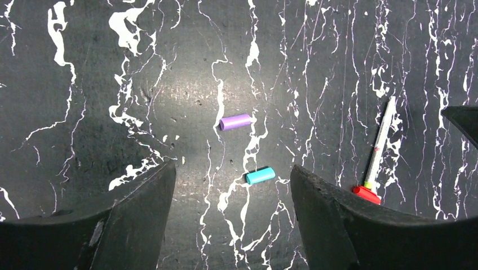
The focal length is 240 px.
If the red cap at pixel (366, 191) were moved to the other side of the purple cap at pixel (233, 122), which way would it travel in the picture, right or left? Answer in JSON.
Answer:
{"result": "left"}
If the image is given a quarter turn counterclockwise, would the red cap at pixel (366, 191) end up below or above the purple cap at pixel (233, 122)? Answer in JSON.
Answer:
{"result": "above"}
